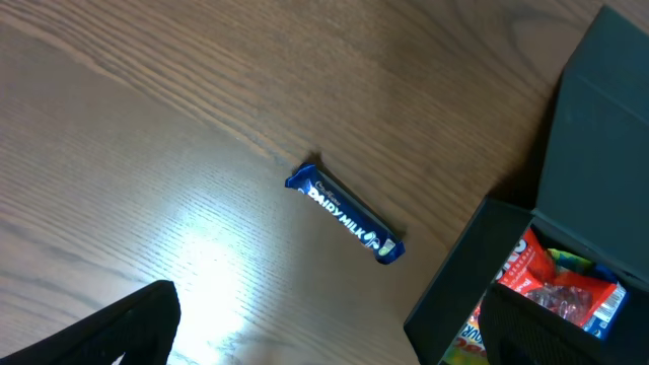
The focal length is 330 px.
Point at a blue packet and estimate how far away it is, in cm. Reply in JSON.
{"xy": [309, 180], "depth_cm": 33.1}
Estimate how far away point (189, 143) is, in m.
0.345
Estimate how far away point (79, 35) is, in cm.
32.4
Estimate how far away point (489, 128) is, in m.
0.362
